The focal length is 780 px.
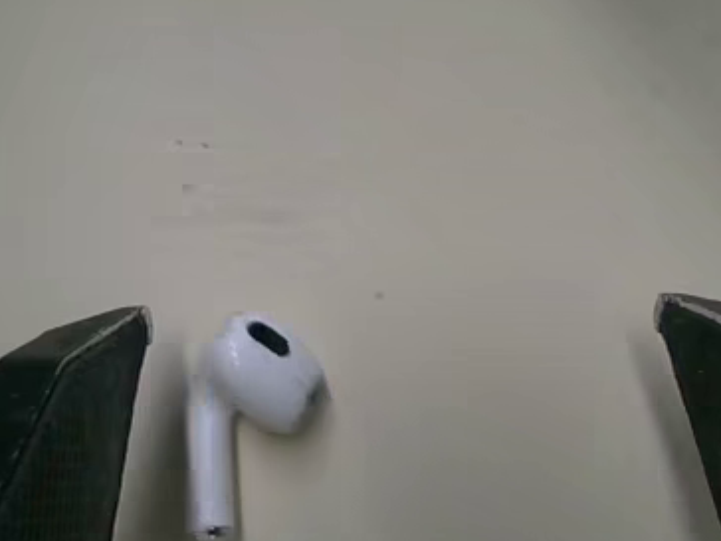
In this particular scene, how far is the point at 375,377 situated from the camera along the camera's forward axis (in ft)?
0.379

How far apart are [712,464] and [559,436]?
0.025m

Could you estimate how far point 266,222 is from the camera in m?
0.126

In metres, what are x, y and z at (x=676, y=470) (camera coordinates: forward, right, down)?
(0.110, 0.044, 0.028)

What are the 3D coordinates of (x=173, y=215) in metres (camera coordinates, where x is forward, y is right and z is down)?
(0.126, -0.031, -0.009)

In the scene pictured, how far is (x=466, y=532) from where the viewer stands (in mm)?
107

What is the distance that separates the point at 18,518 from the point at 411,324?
0.067 metres

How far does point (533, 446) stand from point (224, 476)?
44 millimetres

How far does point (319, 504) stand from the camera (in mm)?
108

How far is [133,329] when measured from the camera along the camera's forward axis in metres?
0.099

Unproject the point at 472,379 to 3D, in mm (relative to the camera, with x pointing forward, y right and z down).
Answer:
(116, 17, 16)

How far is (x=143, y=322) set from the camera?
10.7 cm

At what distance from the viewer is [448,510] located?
0.356 ft

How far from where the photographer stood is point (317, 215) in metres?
0.126

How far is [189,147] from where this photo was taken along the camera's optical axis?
0.131m

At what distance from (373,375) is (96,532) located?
0.153 ft

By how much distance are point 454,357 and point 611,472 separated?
0.088 feet

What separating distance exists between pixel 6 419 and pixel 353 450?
54 mm
